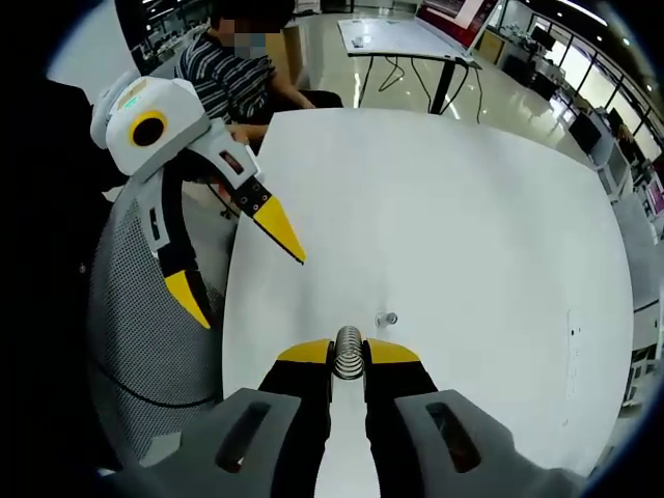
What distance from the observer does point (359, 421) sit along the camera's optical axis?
0.652 ft

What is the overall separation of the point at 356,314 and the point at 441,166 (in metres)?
0.283

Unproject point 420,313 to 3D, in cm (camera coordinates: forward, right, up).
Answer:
(24.9, 9.9, -8.5)

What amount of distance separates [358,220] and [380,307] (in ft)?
0.395

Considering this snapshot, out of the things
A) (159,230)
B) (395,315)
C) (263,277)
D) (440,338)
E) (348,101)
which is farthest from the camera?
(348,101)

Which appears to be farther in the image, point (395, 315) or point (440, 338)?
point (440, 338)

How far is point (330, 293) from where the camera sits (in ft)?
0.862

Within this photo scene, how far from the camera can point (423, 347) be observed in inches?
9.16

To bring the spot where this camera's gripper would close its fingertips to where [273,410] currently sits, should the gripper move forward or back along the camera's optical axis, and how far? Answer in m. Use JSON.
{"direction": "back", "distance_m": 0.077}

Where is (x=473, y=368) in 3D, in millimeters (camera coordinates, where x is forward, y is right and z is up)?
(214, 174, -162)

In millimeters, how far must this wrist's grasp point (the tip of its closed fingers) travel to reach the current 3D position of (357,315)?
129

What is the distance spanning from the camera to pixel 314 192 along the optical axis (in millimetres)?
320

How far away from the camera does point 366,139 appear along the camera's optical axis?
14.29 inches

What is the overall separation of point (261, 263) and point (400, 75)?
109.39 inches

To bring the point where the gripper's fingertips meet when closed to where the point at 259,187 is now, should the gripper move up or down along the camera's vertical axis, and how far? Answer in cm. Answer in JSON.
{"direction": "up", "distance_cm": 10.2}

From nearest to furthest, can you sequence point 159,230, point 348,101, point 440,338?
point 159,230, point 440,338, point 348,101

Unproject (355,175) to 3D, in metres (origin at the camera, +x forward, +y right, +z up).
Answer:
(0.330, 0.023, 0.107)

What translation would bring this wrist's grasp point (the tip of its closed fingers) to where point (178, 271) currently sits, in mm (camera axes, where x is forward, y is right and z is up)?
(1, -120, 43)

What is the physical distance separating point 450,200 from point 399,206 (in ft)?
0.290

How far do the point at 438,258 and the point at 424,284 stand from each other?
0.042 metres

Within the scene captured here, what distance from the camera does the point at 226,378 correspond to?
21.9cm

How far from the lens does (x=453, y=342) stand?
0.759 feet

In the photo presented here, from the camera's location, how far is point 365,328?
24.5 cm

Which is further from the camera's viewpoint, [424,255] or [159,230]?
[424,255]

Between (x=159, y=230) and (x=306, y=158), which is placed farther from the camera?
(x=306, y=158)

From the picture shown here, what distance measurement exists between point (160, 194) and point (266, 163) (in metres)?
0.250

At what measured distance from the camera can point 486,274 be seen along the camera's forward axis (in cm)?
26.3
